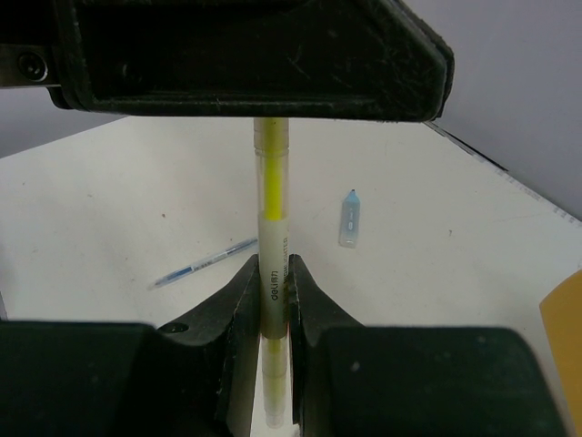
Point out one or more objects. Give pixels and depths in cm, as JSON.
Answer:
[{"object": "yellow highlighter", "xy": [273, 228], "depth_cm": 10.9}, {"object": "blue pen", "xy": [205, 262], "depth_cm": 45.7}, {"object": "pale blue cap", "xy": [350, 218], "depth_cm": 49.8}]

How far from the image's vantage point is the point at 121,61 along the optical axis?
0.086 metres

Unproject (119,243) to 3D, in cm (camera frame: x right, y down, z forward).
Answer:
(-22.7, 2.6, 46.9)

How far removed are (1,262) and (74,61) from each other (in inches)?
19.24

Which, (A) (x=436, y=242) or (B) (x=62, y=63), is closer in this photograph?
(B) (x=62, y=63)

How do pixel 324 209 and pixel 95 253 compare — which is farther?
pixel 324 209

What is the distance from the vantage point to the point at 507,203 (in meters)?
0.549

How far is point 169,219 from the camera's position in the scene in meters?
0.497

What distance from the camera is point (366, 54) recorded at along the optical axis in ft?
0.239

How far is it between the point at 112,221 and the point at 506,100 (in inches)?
24.97

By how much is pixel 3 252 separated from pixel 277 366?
48.5cm

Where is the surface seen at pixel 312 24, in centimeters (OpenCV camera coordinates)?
(0.4, -4.1, 7.3)

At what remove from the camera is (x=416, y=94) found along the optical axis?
73 mm

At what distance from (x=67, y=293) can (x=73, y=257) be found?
53mm

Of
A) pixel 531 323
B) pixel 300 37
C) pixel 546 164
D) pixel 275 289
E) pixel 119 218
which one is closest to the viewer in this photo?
pixel 300 37

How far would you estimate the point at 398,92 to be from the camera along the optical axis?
74 millimetres

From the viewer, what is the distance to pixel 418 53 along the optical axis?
0.229 feet

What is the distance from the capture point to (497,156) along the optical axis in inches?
24.68
